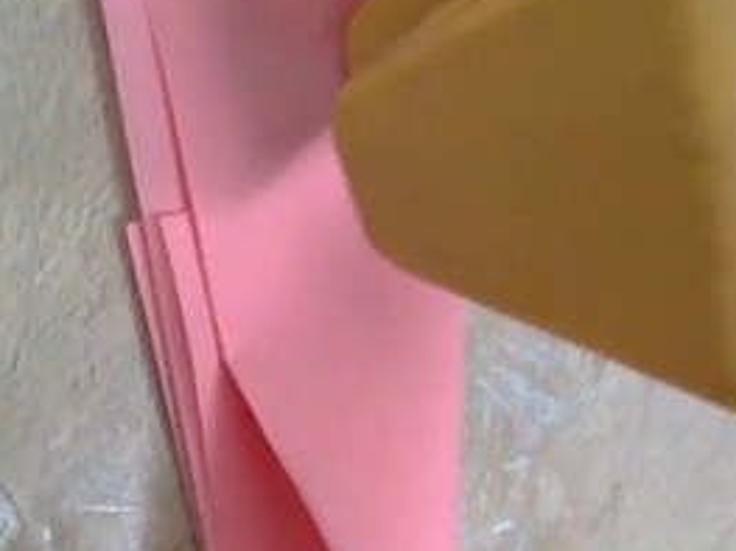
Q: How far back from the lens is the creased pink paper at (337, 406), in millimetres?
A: The creased pink paper at (337, 406) sits about 111 mm away.
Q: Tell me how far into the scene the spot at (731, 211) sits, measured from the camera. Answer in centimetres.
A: 6.8 cm.
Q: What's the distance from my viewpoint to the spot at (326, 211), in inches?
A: The camera is 4.3 in from the spot at (326, 211).
